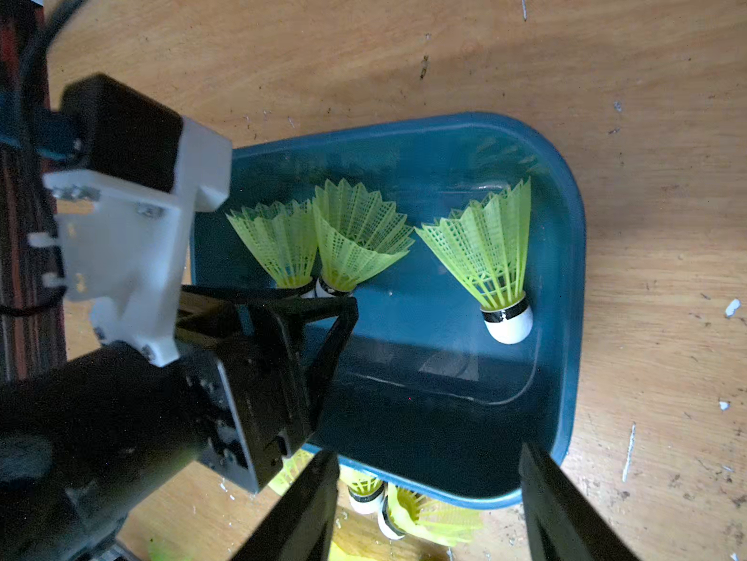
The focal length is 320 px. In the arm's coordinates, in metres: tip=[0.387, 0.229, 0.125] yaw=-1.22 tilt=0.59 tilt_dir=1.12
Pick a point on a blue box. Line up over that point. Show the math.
Blue box: pixel (574, 247)
Where the gripper would land: (495, 364)
Offset right in the picture ≈ 0.041 m
Offset up in the picture ≈ 0.063 m
Picture right, in the arm's axes = (cos(yaw), sin(yaw)) = (cos(-1.22), sin(-1.22)) = (0.344, -0.939)
Picture up, in the arm's axes = (-sin(yaw), cos(yaw)) = (0.939, 0.344)
Move = offset right × picture right + offset up × picture up = 0.041 × (0.344, -0.939) + 0.063 × (0.939, 0.344) = (0.073, -0.017) m
Goal = tip + move = (0.387, 0.229) + (0.073, -0.017) = (0.460, 0.212) m
Distance to move = √(0.073² + (-0.017)²) = 0.075 m
Lined up before moving (within 0.02 m)? 0.075 ≥ 0.02, so no
